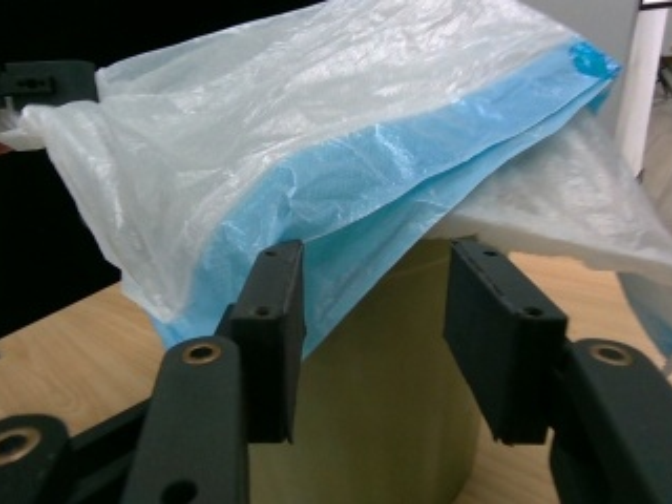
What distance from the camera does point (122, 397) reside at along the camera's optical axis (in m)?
0.369

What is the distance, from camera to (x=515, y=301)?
0.262 feet

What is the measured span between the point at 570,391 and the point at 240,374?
51 mm

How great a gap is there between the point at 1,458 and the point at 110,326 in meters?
0.461

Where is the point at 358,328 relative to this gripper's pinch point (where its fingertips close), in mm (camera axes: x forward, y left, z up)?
(64, 1, -23)

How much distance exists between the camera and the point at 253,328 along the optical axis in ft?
0.244

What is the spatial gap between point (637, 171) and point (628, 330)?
7.209ft

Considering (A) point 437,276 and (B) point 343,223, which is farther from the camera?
(A) point 437,276

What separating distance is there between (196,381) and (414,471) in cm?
18.9

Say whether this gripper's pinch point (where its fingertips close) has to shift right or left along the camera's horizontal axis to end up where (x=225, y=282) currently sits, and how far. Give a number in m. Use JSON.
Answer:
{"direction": "left", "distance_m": 0.045}

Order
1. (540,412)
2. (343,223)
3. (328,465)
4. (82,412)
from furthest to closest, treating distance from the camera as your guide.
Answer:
(82,412), (328,465), (343,223), (540,412)

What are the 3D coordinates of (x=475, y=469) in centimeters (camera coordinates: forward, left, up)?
(27.2, -8.4, -13.0)

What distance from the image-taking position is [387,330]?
0.180 meters

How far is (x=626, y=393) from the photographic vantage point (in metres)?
0.063

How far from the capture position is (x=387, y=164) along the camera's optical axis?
0.478 feet

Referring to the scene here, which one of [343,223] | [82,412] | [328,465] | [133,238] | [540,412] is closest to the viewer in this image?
[540,412]

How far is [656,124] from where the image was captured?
3047 mm

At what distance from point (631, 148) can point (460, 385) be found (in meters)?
2.064

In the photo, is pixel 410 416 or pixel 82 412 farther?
pixel 82 412

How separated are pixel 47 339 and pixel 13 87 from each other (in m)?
0.323

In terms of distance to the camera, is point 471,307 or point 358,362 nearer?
point 471,307

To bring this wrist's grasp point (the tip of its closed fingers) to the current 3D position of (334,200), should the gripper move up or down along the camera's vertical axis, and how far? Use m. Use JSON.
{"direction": "up", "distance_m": 0.022}

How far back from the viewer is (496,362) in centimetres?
8.2

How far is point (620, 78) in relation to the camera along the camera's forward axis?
1506 millimetres

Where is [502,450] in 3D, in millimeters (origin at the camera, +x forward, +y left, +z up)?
(281, -103, -123)

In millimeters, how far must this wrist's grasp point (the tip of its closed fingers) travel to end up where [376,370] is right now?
86

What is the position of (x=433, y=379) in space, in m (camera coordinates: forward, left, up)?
(0.203, -0.043, -0.057)
